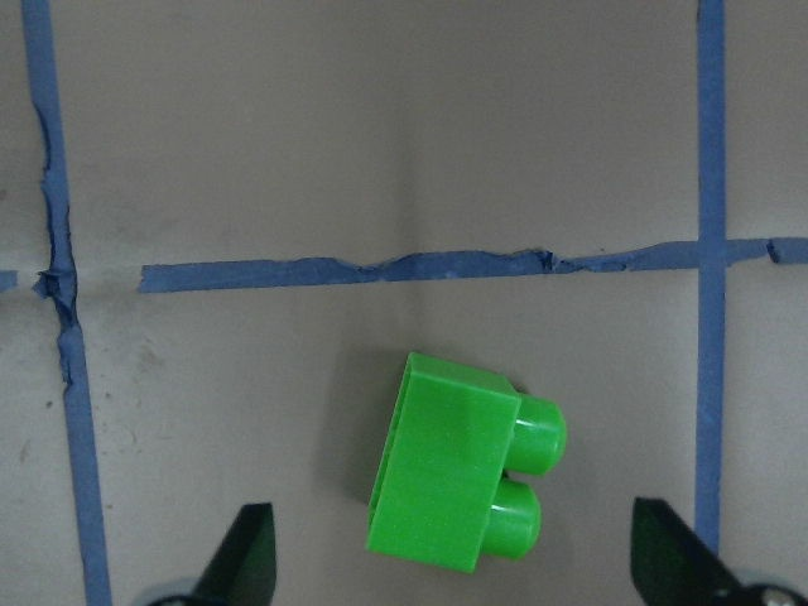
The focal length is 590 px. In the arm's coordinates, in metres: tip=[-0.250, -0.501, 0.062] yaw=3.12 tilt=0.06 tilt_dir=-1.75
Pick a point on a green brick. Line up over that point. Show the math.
Green brick: pixel (460, 474)
Going straight down, the gripper lands at: (442, 476)
Offset right in the image ≈ 0.006 m
Offset up in the image ≈ 0.000 m
Image right, in the arm's axes = (cos(yaw), sin(yaw)) = (cos(3.12), sin(3.12)) = (-1.000, 0.022)
Image up, in the arm's axes = (-sin(yaw), cos(yaw)) = (-0.022, -1.000)
Move = offset right * image right + offset up * image up = 0.006 * (-1.000, 0.022) + 0.000 * (-0.022, -1.000) = (-0.006, 0.000) m
Target = tip + move = (-0.250, -0.501) + (-0.006, 0.000) = (-0.256, -0.501) m
Length of the move = sqrt((-0.006)^2 + 0.000^2) = 0.006 m
Already lined up (within 0.02 m)? 0.006 < 0.02, so yes
